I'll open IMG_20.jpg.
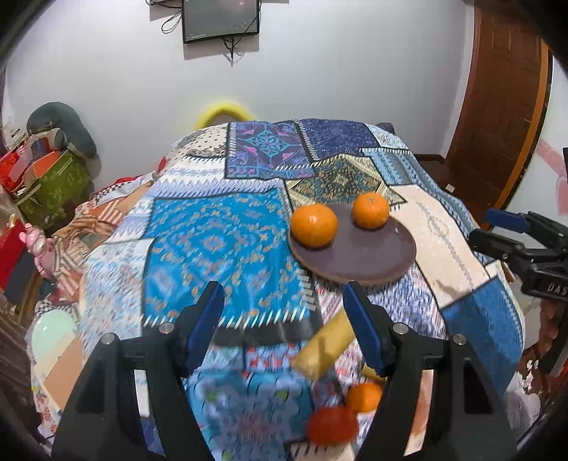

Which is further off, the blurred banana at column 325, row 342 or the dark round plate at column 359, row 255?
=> dark round plate
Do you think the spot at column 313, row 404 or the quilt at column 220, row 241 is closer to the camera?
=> spot at column 313, row 404
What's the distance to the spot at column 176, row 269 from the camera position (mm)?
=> 254
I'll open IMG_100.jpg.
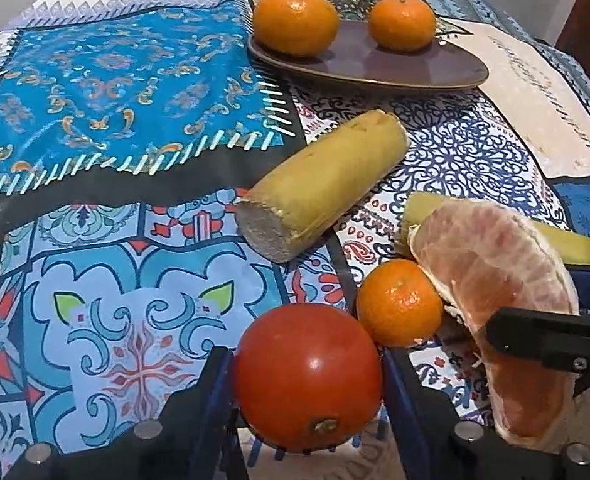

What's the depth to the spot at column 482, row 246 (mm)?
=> 134
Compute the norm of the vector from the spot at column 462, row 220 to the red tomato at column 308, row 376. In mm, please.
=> 87
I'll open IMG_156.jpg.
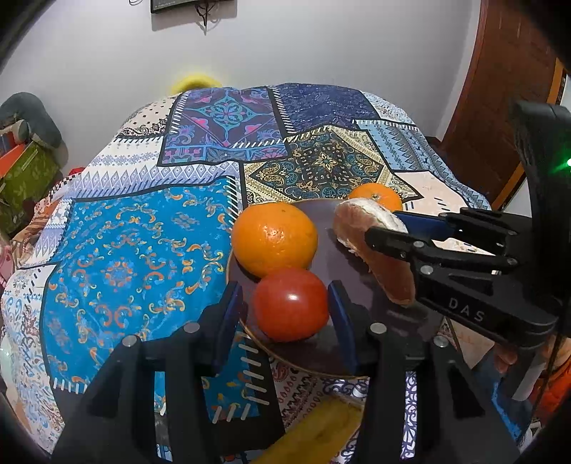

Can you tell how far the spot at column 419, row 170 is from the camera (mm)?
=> 333
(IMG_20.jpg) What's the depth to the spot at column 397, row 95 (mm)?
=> 1250
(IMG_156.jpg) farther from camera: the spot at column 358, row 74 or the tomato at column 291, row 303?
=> spot at column 358, row 74
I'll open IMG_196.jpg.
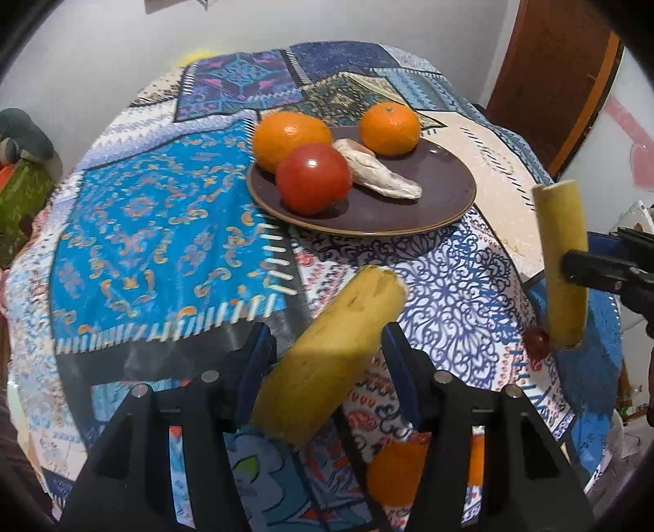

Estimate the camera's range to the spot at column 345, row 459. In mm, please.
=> 105
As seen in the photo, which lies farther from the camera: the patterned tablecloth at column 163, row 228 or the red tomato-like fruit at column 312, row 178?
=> patterned tablecloth
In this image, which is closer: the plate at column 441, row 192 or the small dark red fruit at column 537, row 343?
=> small dark red fruit
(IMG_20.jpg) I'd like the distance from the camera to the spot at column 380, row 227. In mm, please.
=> 346
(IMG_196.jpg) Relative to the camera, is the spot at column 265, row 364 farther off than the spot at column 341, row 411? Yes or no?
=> no
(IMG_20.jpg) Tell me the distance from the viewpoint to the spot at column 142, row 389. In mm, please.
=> 164
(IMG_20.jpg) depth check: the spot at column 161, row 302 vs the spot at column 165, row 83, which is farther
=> spot at column 165, row 83
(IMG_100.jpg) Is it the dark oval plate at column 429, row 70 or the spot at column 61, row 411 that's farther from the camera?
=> dark oval plate at column 429, row 70
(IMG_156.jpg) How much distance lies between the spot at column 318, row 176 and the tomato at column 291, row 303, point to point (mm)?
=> 199
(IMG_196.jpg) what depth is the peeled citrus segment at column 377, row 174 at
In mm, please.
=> 172
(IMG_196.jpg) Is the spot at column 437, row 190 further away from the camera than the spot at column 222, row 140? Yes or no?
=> no
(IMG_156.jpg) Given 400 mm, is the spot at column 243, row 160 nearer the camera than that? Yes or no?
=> yes
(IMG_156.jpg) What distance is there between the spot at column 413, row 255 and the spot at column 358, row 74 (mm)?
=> 1414
